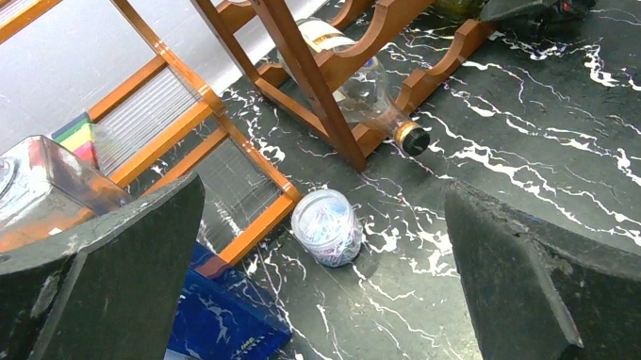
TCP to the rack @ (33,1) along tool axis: 7 inches.
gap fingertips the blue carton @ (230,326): 9 inches.
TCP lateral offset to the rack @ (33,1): Left by 9 inches.
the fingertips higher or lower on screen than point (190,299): Higher.
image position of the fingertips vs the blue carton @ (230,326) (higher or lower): Higher.
